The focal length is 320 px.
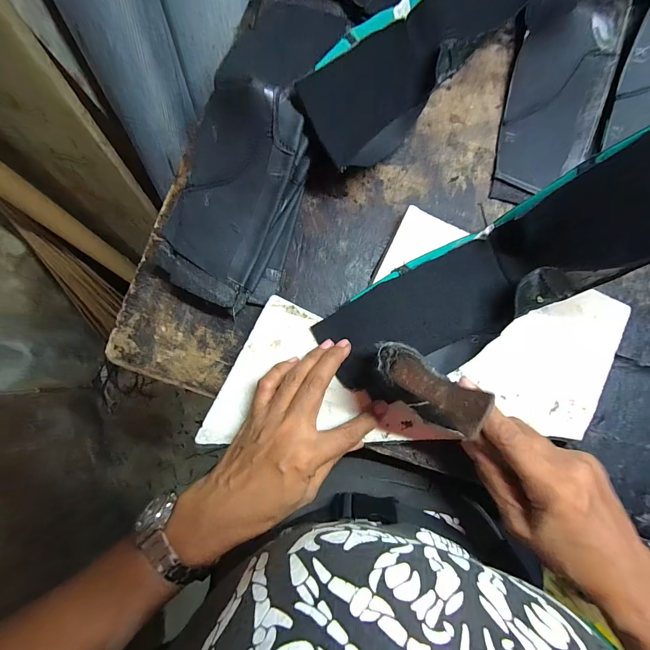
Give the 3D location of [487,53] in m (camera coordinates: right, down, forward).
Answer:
(0.179, -0.299, 0.354)

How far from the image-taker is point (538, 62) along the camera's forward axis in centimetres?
32.3

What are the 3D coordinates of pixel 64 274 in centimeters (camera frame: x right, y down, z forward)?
(-58.7, -11.5, 72.3)

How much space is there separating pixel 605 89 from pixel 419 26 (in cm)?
18.8

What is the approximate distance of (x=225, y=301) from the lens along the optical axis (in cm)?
28.5

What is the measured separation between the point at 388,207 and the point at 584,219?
0.163 m

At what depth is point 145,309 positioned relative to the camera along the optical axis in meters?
0.315

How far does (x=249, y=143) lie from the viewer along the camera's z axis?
272 millimetres

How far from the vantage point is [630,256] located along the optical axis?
0.717 ft

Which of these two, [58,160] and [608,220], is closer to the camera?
[608,220]

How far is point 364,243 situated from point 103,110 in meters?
0.418

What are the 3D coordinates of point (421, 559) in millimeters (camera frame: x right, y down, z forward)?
(55, 135, 185)

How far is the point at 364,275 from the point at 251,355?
0.134 meters

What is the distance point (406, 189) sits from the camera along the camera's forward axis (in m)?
0.333

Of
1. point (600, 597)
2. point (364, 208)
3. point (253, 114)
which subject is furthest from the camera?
point (364, 208)

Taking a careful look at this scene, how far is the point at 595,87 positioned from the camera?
0.306 meters

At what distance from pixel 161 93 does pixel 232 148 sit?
226 mm

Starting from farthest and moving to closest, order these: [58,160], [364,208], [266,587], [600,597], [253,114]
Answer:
[58,160], [364,208], [253,114], [600,597], [266,587]

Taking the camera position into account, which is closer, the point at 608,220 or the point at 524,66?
the point at 608,220

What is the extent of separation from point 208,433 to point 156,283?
15.6cm

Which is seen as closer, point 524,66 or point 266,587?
point 266,587

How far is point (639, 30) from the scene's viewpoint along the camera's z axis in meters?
0.293

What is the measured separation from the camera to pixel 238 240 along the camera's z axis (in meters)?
0.287
